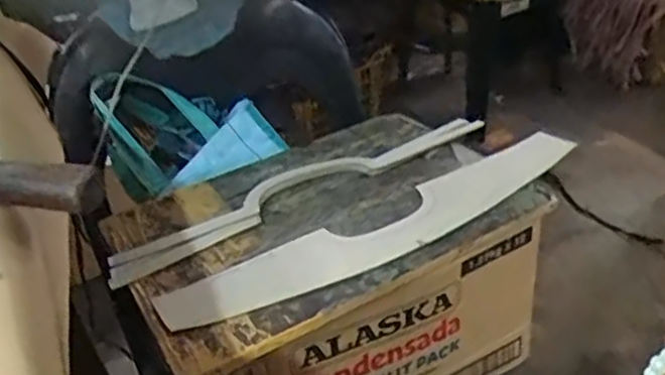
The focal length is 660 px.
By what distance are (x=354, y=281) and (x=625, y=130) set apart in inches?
66.36

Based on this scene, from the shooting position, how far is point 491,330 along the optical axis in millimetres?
670

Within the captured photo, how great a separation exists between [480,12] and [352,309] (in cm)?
152.6

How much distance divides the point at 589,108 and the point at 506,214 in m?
1.546

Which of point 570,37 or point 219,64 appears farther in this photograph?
point 570,37

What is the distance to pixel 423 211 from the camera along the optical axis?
62.8 cm

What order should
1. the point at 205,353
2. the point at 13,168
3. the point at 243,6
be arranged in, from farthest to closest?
the point at 243,6
the point at 205,353
the point at 13,168

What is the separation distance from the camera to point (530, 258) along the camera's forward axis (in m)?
0.647

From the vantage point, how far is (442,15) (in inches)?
86.44

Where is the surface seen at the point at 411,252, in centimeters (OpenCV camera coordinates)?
(6.9, 5.6, 57.4)

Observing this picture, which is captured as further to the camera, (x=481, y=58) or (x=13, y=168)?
(x=481, y=58)

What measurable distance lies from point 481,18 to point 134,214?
145.2 cm

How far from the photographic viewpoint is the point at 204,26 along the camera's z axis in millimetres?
777

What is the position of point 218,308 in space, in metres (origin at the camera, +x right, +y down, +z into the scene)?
(-0.094, 0.100, 0.543)

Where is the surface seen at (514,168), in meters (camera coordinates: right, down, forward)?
(0.184, -0.019, 0.667)

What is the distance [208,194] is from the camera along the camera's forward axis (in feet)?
2.365

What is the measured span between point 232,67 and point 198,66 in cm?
4.9

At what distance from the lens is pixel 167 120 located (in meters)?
0.822

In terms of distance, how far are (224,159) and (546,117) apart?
1.467 meters

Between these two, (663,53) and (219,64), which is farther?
(663,53)

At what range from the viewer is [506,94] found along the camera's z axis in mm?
1963

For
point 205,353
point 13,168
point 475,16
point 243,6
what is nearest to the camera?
point 13,168

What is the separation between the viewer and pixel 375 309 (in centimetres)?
56.7
